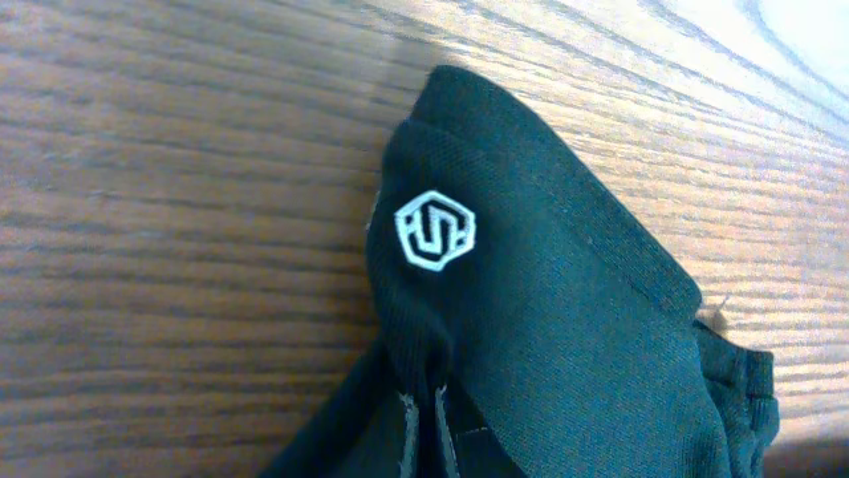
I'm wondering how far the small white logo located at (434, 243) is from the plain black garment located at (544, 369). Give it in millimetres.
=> Around 45 millimetres, point to point.
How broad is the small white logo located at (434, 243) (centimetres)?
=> I'd say 1.9 centimetres.
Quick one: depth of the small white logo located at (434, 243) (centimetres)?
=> 10.6 centimetres.
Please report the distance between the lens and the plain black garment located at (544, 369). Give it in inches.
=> It's about 4.5 inches away.
